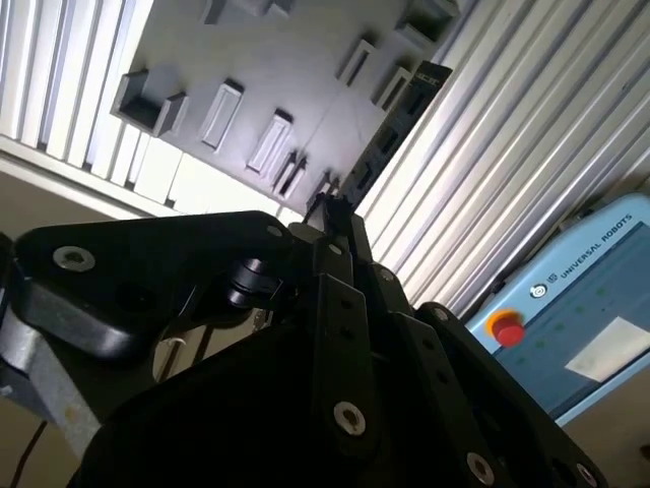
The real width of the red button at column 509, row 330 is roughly 1.2 in.
